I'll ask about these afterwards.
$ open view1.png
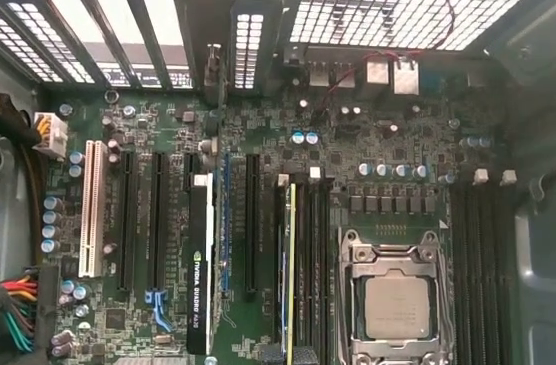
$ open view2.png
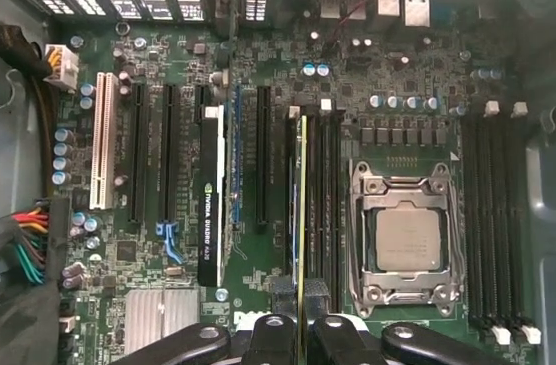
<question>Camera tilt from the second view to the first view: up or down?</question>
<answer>Up.</answer>
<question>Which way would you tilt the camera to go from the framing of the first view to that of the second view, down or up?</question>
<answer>Down.</answer>
